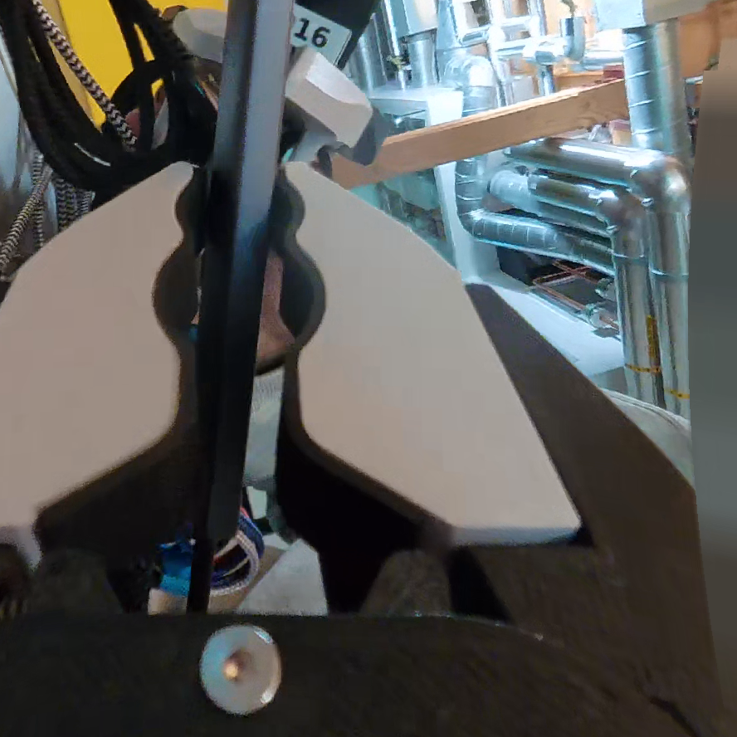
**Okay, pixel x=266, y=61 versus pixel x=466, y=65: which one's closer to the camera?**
Pixel x=266, y=61.

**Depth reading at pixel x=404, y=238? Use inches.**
Approx. 4.0 inches.

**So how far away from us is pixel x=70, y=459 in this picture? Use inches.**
Approx. 2.7 inches.

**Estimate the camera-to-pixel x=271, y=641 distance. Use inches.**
Approx. 2.3 inches.

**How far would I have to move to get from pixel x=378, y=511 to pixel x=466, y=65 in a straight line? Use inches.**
Approx. 178.2 inches.

